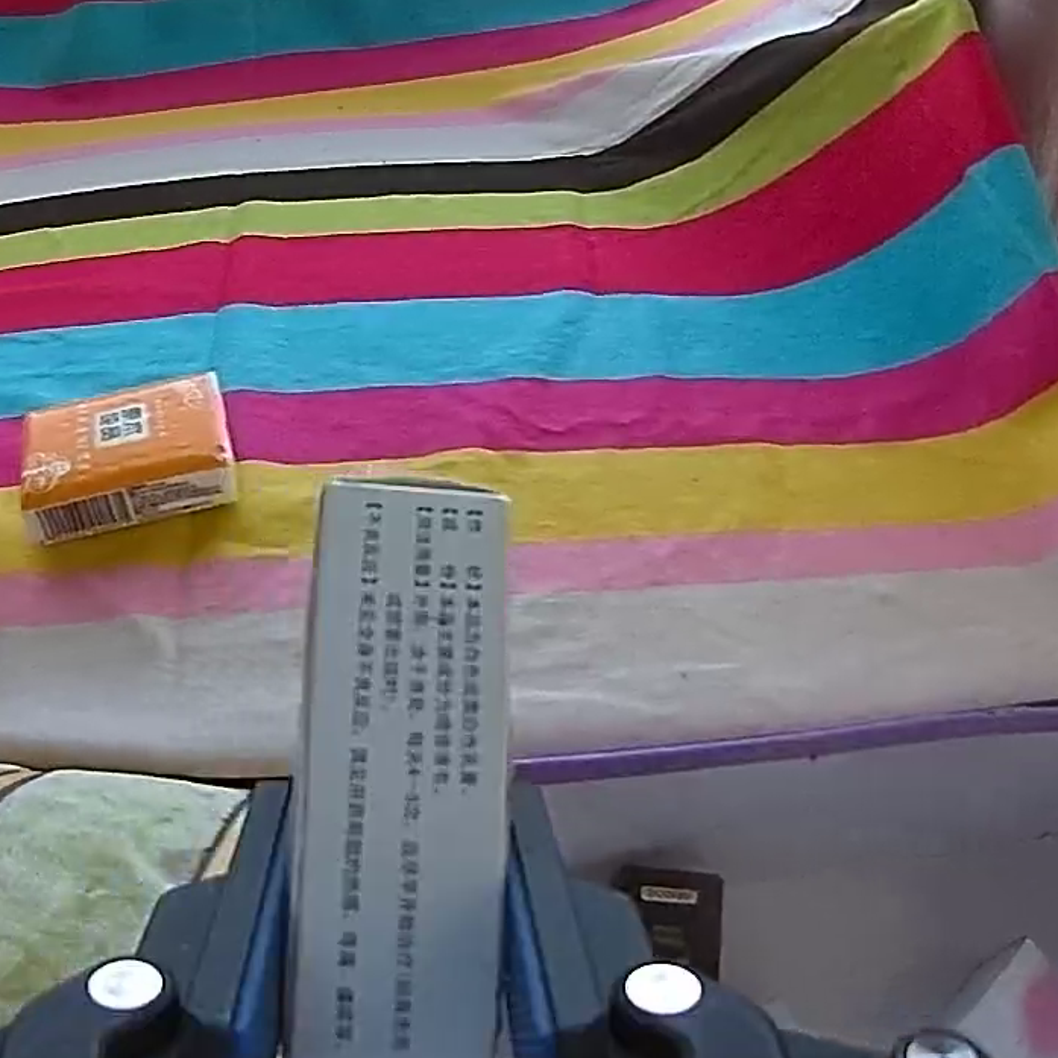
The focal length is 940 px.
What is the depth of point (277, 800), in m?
0.111
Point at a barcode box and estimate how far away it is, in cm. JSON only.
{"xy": [406, 706], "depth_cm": 10.5}
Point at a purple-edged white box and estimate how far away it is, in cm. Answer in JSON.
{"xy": [879, 856], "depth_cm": 32.1}
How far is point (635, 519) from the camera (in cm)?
31.9
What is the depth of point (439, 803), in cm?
10.1
